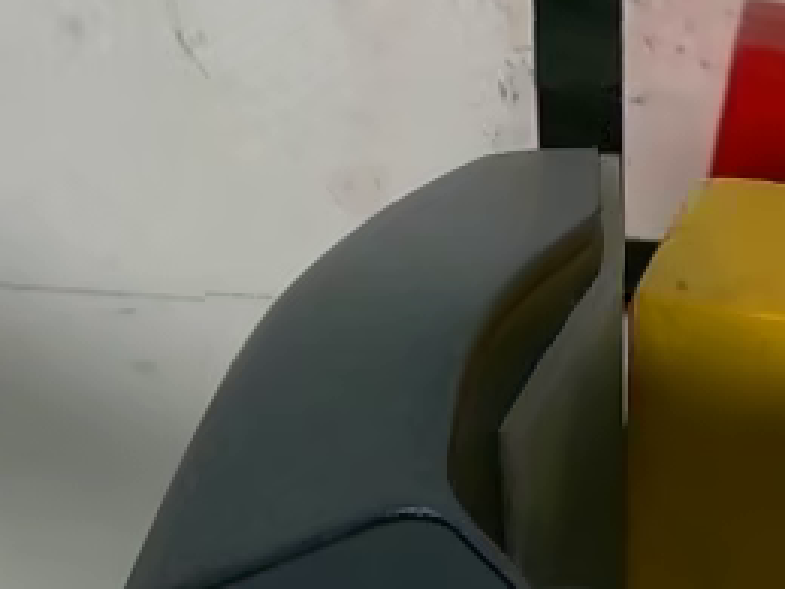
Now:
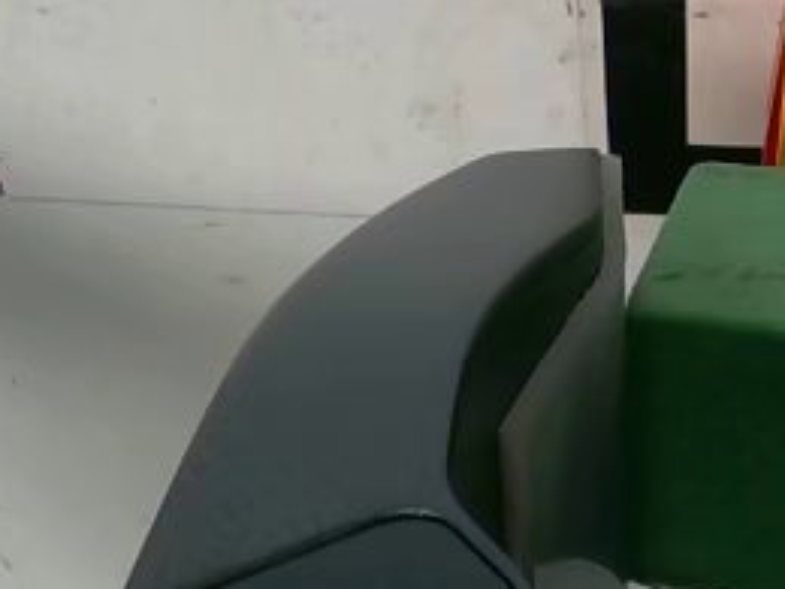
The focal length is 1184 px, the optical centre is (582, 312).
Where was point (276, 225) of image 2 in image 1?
[194, 313]
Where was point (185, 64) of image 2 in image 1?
[105, 141]
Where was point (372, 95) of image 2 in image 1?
[298, 177]
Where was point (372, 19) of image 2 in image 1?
[300, 98]
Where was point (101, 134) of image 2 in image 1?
[15, 213]
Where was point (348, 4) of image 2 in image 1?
[275, 82]
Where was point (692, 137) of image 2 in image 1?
[630, 229]
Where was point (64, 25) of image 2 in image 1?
out of view
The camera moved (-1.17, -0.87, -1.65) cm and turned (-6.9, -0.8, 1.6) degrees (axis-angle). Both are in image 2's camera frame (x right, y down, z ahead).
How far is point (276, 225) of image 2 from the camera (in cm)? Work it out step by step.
Same point in image 1: (194, 313)
Lens distortion: small
Corrected for the turn = (194, 313) rotated by (6.9, 0.8, -1.6) degrees = (208, 181)
Shift in x = 208 - 276 = -68 px
Pixels from centre = 208 - 582 = -374 px
Depth = (focal length * move right - pixels from centre * move ahead) / shift = (1184 * (-1.17) - (-374) * (-1.65)) / (-68) = (-1385.28 - 617.1) / (-68) = -2002.38 / (-68) = 29.4 cm
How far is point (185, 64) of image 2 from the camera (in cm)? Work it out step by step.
Same point in image 1: (105, 141)
Lens distortion: small
Corrected for the turn = (105, 141) rotated by (6.9, 0.8, -1.6) degrees = (106, 7)
Shift in x = 106 - 185 = -79 px
Pixels from centre = 106 - 582 = -476 px
Depth = (focal length * move right - pixels from centre * move ahead) / shift = (1184 * (-1.17) - (-476) * (-1.65)) / (-79) = (-1385.28 - 785.4) / (-79) = -2170.68 / (-79) = 27.5 cm
